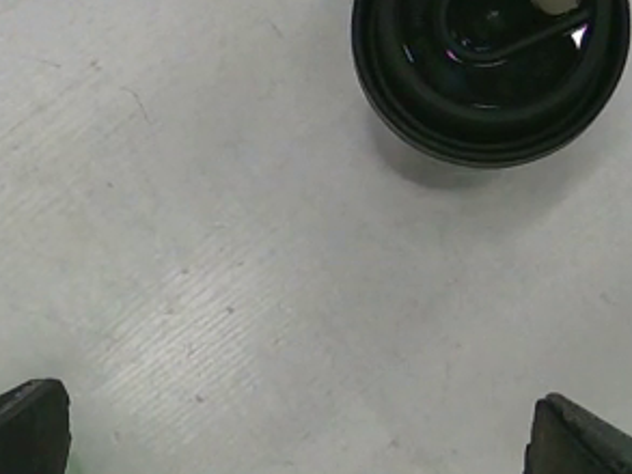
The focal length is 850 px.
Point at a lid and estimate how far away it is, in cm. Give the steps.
Position in the image: (492, 7)
Edges: (354, 30), (628, 30)
Size in pixels = 628 − 354 = 274 px
Physical size ≈ 8.6 cm
Depth = focal length × physical size ÷ size in pixels = 850 × 8.6 ÷ 274 = 26.7 cm
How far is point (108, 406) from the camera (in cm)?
35.3
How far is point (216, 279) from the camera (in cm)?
35.9
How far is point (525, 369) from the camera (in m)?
0.36
